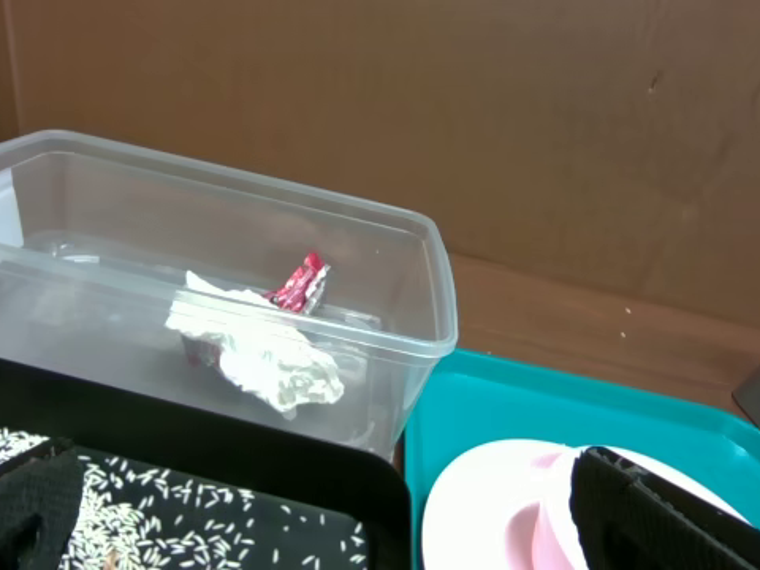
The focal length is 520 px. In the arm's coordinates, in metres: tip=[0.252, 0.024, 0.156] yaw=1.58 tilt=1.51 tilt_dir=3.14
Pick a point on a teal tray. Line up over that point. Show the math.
Teal tray: at (494, 398)
Going straight down, the gripper lands: below the image
Offset right in the image ~ 0.165 m
Offset up in the image ~ 0.234 m
Image right, in the arm's axes = (cos(yaw), sin(yaw)) = (cos(1.58), sin(1.58)) = (-0.009, 1.000)
Image up, in the arm's axes = (-sin(yaw), cos(yaw)) = (-1.000, -0.009)
Move = offset right * image right + offset up * image up = 0.165 * (-0.009, 1.000) + 0.234 * (-1.000, -0.009) = (-0.235, 0.163) m
Goal = tip + move = (0.252, 0.024) + (-0.235, 0.163) = (0.017, 0.187) m
Distance to move = sqrt((-0.235)**2 + 0.163**2) = 0.286 m
Already lined up (within 0.02 m)? 0.286 >= 0.02, so no
